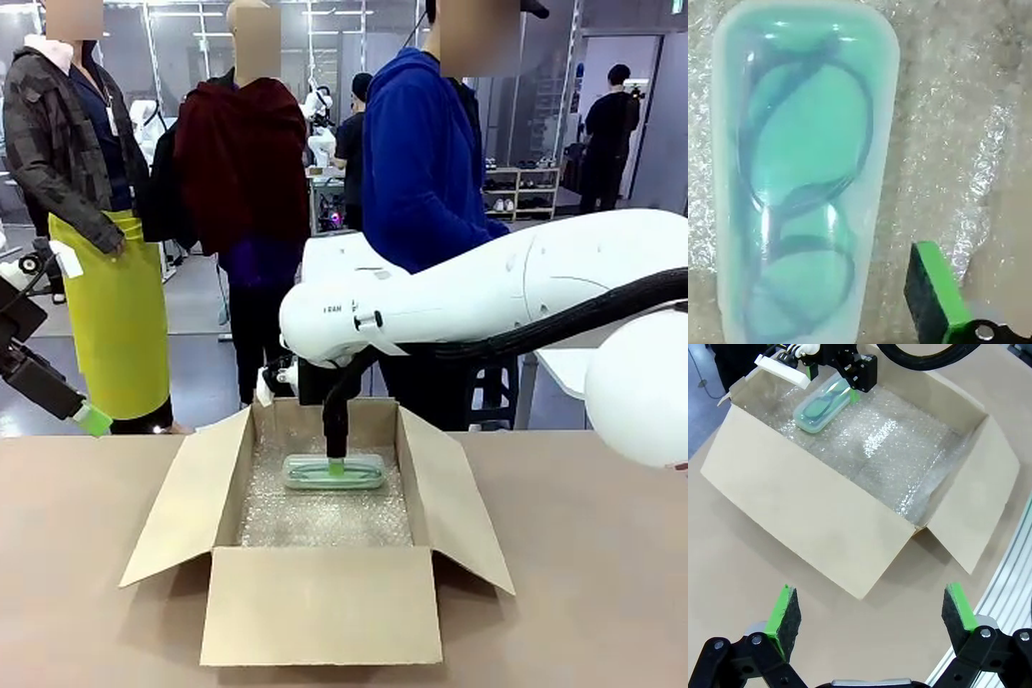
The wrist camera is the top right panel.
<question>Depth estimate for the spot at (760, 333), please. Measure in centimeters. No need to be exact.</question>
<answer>Approx. 19cm</answer>
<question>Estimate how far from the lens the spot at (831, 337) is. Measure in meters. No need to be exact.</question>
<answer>Approx. 0.19m</answer>
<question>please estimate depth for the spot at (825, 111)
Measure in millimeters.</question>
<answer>Approx. 149mm</answer>
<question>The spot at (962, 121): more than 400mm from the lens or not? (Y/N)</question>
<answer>N</answer>
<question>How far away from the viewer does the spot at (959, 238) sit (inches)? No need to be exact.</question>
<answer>Approx. 8in</answer>
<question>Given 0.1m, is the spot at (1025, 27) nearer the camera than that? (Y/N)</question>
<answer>N</answer>
